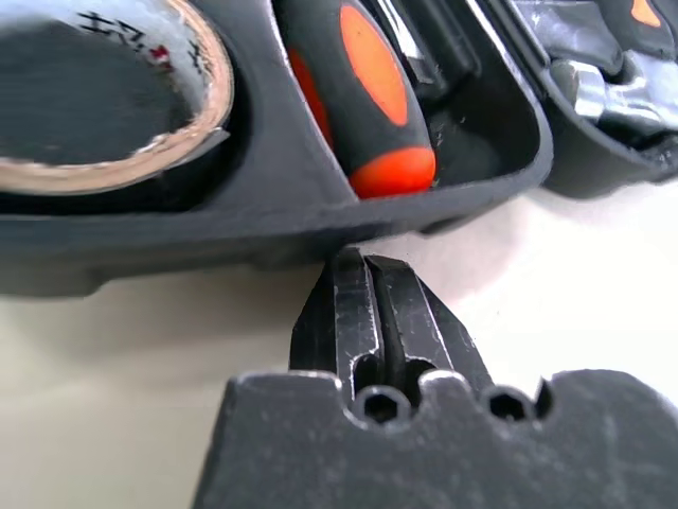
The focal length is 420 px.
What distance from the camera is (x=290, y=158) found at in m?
0.08

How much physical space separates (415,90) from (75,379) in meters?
0.11

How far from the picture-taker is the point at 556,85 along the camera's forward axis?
0.402 ft

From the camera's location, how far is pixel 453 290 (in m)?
0.12

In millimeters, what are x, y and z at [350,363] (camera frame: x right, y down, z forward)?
(2, 16, 61)

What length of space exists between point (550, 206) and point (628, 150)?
0.03m

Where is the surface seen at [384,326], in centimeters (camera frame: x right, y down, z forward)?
(0.9, 1.3, 7.1)

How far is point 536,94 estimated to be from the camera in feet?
0.38

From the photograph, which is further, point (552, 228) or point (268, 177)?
point (552, 228)

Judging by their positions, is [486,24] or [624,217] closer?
[486,24]

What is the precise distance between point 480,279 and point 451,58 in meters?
0.07

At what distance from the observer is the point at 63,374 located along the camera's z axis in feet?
0.27

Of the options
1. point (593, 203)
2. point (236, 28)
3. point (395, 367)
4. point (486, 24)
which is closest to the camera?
point (395, 367)

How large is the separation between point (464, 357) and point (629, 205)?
0.462 ft

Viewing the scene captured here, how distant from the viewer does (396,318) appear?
70mm

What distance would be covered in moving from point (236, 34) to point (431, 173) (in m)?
0.05

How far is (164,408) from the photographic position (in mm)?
86

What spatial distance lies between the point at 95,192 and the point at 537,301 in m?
0.12

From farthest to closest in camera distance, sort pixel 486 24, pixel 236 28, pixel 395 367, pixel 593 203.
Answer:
pixel 593 203 > pixel 486 24 > pixel 236 28 > pixel 395 367

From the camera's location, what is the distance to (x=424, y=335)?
0.218 feet

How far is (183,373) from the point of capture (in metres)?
0.09

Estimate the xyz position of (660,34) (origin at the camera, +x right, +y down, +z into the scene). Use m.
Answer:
(0.120, -0.080, 0.152)

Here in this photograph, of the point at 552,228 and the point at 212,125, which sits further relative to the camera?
the point at 552,228
